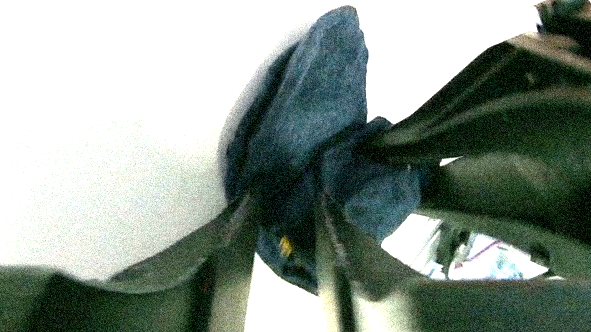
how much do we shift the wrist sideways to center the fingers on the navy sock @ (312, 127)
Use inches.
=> 0.4 inches to the right.
